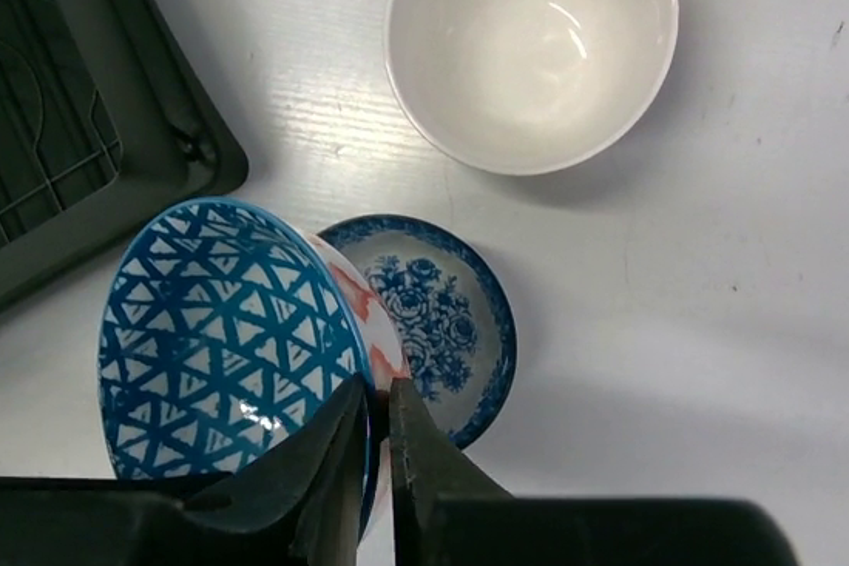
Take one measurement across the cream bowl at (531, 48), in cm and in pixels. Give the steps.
Real span ≈ 11.3 cm
Edge pixels: (386, 61), (670, 61)
Span in pixels = 670 − 386 = 284 px
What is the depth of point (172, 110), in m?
0.283
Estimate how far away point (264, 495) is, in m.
0.078
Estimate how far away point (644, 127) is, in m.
0.295
